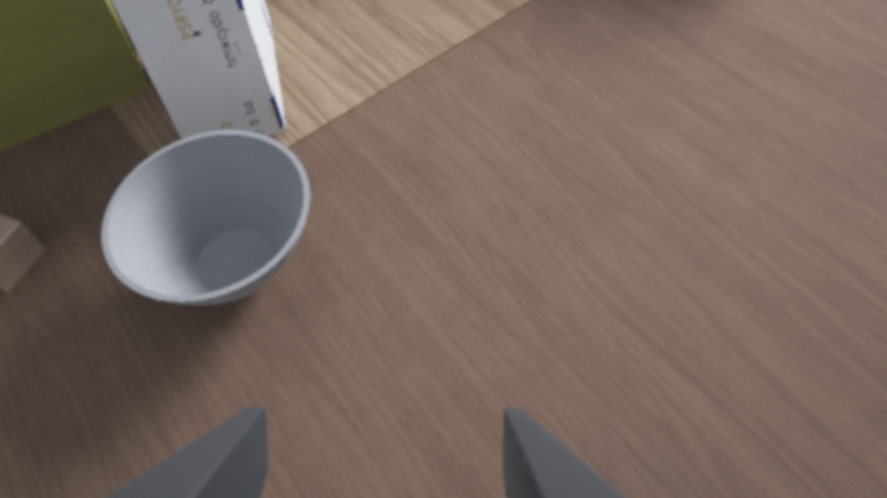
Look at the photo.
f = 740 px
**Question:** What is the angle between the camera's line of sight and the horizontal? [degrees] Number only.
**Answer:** 57

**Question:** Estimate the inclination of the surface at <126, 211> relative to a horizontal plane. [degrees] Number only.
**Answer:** 68

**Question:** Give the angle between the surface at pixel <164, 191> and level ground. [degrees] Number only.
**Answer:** 62

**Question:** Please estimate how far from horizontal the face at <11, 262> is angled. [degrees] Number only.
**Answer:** 90

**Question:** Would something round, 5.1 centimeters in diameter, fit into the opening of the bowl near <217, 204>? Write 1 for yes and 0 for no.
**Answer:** 1

